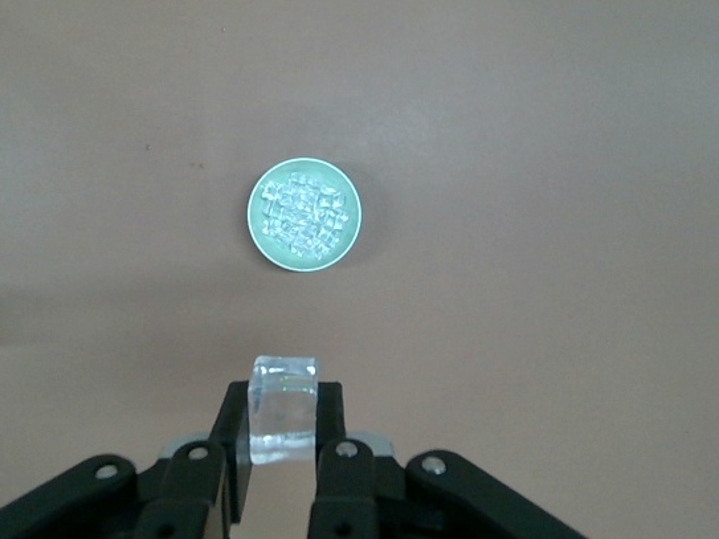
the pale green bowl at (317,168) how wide 13.5 centimetres, roughly.
